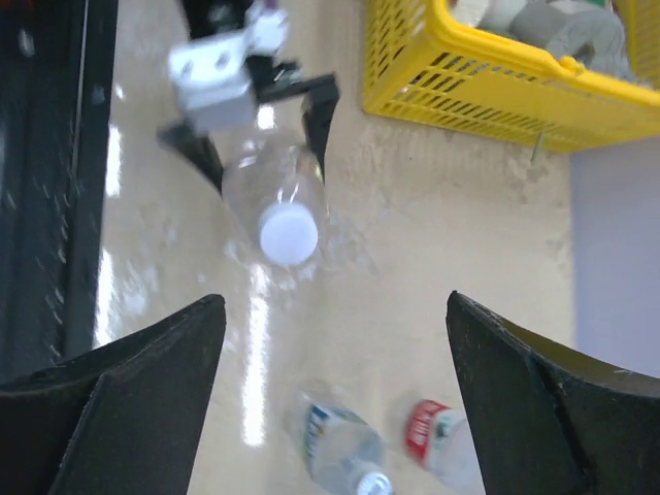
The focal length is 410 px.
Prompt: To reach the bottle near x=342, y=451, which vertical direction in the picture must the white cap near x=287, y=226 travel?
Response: Down

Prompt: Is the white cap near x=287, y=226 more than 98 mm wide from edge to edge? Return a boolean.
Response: False

